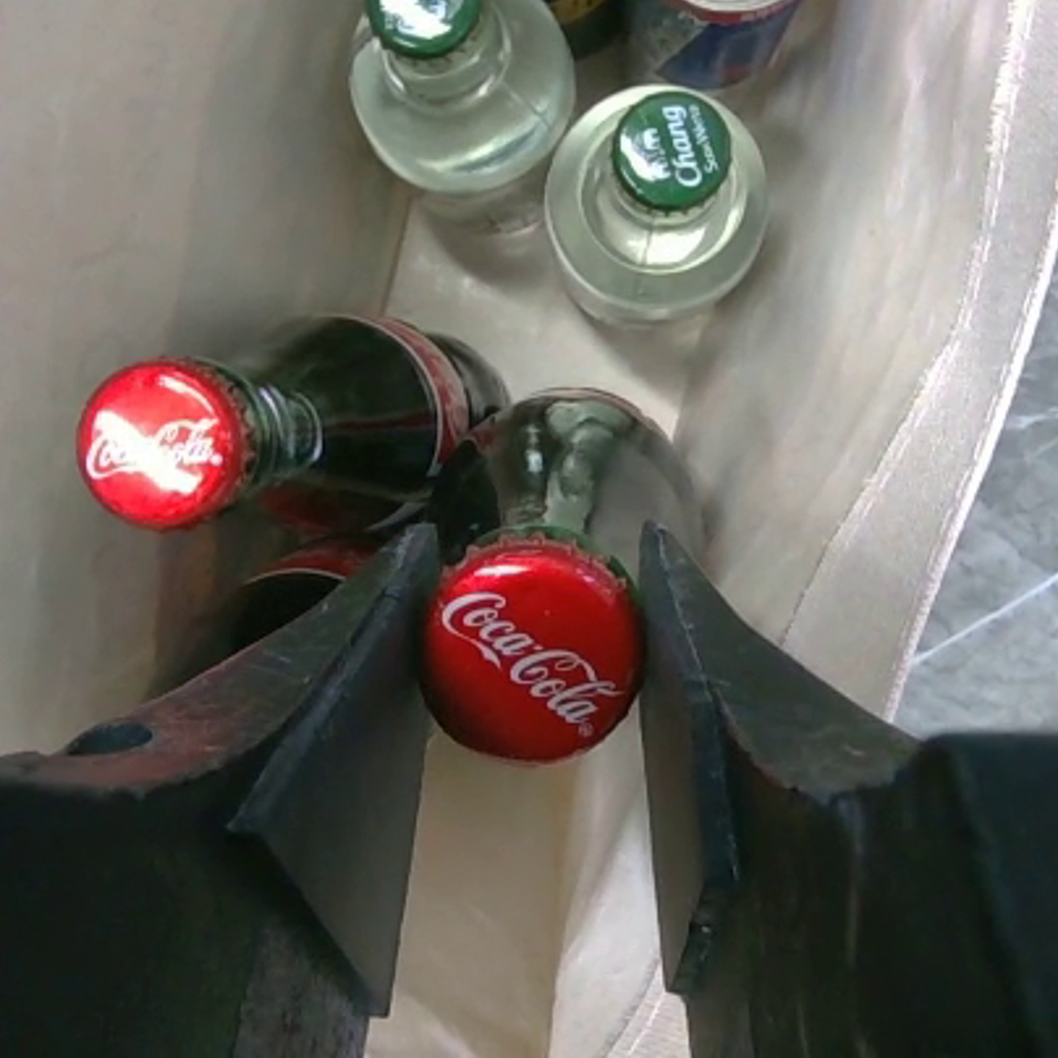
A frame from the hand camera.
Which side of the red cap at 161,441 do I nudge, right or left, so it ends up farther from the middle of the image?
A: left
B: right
B
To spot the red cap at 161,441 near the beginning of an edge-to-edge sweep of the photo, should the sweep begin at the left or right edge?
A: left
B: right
A
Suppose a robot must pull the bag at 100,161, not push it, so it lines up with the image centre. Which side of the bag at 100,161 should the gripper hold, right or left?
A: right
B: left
A
